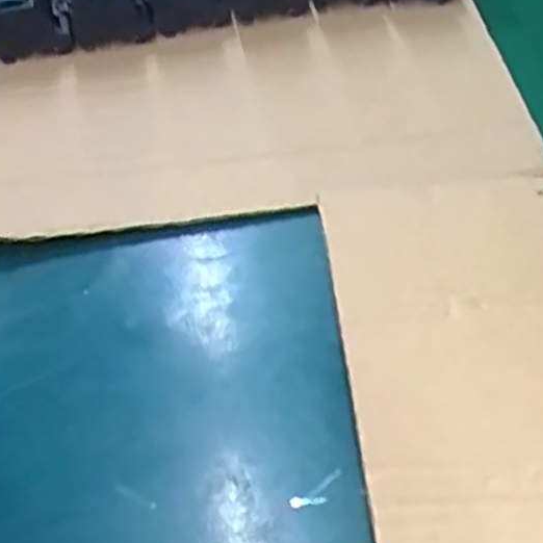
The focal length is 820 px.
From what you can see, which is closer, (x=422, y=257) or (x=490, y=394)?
(x=490, y=394)

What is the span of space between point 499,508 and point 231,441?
117 millimetres

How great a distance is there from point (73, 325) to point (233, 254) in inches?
3.26

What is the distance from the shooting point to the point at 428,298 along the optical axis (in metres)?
0.31

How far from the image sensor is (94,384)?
1.189 ft

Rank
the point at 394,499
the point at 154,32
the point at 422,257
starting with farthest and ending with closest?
the point at 154,32, the point at 422,257, the point at 394,499

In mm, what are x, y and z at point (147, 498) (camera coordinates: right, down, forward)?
(-50, 91, 333)

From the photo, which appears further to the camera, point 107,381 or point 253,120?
point 253,120

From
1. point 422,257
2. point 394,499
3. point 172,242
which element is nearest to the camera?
point 394,499

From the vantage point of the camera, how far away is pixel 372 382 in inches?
11.51

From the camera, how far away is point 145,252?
1.325ft

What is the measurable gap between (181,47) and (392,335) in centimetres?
25.2

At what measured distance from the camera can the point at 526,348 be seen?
1.000 ft

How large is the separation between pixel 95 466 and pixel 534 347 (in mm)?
181

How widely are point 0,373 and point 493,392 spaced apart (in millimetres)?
216

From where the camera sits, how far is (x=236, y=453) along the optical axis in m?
0.34

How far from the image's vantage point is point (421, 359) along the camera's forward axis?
298 millimetres

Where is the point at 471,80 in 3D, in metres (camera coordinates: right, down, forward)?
(0.109, -0.104, 0.445)

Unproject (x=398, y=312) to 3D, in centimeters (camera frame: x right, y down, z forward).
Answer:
(4.8, 1.5, 30.9)

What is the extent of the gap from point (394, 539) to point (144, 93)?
288mm

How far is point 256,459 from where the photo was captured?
1.115 feet

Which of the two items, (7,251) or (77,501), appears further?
(7,251)

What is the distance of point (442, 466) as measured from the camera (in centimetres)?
27.5
